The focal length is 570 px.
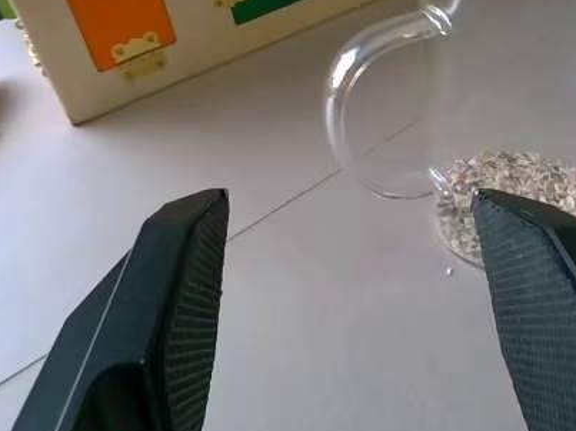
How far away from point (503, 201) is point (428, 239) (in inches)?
4.88

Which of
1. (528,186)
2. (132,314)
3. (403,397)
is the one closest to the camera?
(132,314)

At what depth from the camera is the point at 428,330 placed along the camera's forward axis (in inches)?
7.46

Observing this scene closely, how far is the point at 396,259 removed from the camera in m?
0.215

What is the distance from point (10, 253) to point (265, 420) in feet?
0.503

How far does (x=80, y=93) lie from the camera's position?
31.7 cm

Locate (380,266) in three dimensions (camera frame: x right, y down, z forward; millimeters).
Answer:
(35, 19, 214)

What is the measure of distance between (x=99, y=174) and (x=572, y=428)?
263 millimetres

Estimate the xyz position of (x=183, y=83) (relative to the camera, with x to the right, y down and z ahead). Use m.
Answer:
(-0.064, -0.082, 0.344)

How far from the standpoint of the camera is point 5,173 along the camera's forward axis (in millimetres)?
308

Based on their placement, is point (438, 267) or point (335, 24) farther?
point (335, 24)

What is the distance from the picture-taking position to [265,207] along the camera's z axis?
250mm

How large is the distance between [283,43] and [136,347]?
12.66 inches

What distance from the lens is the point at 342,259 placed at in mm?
220

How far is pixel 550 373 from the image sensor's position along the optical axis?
0.245 ft

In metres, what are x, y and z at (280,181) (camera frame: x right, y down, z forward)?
(-0.003, -0.016, 0.262)

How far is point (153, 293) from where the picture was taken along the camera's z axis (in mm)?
69

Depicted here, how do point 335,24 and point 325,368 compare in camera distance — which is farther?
point 335,24

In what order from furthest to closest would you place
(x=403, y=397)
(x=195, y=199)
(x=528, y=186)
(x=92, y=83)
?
(x=92, y=83), (x=528, y=186), (x=403, y=397), (x=195, y=199)

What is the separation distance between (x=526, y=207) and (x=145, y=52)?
0.905 feet

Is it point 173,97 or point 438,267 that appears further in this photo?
point 173,97

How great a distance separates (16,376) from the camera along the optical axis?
210mm

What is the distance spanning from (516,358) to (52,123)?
12.43 inches
